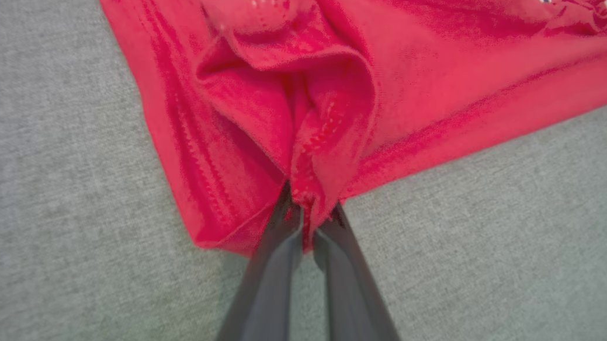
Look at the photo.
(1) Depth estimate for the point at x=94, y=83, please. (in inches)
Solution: Its depth is about 3.9 inches.
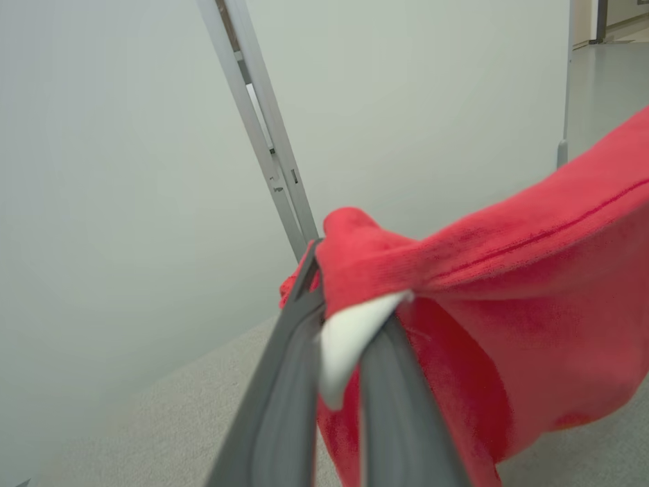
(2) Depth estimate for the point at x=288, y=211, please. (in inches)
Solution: Its depth is about 32.1 inches.
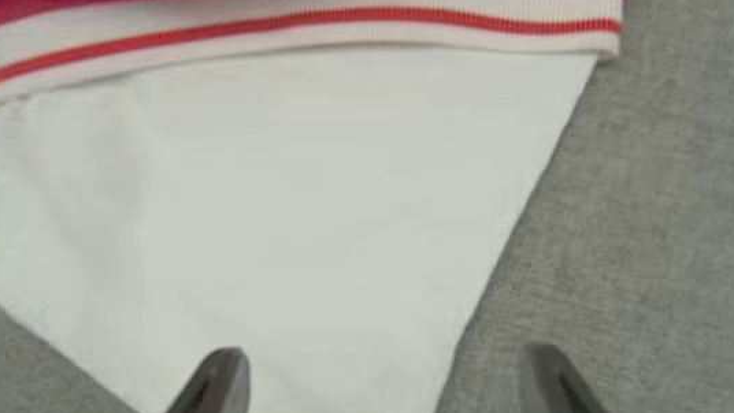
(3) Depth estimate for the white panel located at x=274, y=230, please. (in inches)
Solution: Its depth is about 6.1 inches.
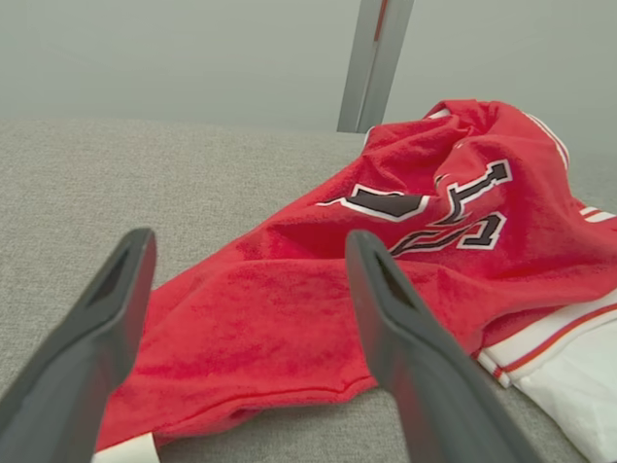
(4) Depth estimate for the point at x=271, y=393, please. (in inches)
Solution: Its depth is about 7.6 inches.
